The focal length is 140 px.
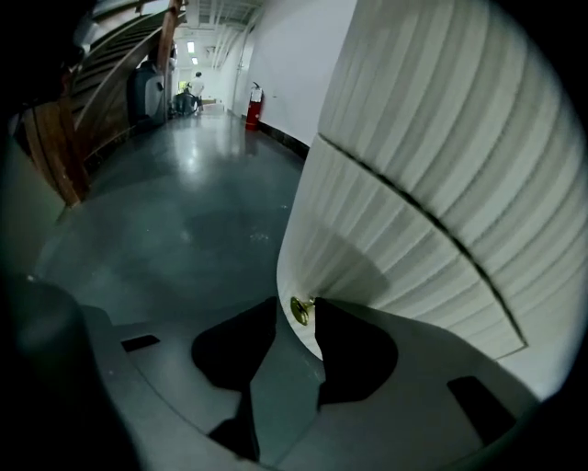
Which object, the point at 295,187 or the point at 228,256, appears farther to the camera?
the point at 295,187

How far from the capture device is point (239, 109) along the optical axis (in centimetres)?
200.6

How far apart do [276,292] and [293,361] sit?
13.0 centimetres

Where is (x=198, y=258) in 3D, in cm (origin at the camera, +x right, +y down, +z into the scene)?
(-20.5, 5.5, 26.2)

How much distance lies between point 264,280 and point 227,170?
0.512 m

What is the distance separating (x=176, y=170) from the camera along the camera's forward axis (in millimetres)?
469

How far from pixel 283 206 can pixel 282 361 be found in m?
0.399

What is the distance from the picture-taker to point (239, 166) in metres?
0.594

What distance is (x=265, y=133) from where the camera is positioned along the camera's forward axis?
125.4cm

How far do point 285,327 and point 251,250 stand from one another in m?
0.176

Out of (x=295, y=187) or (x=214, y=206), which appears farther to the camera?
(x=295, y=187)

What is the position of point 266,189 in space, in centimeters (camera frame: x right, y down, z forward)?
(-10.1, -15.7, 49.4)

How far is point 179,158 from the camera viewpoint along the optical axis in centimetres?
55.2

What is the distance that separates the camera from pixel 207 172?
0.500m

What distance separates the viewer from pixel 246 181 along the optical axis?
50.6 cm

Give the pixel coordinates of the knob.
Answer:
[299,310]

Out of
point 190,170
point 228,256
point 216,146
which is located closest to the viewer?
point 228,256

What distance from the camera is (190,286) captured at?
0.218 m
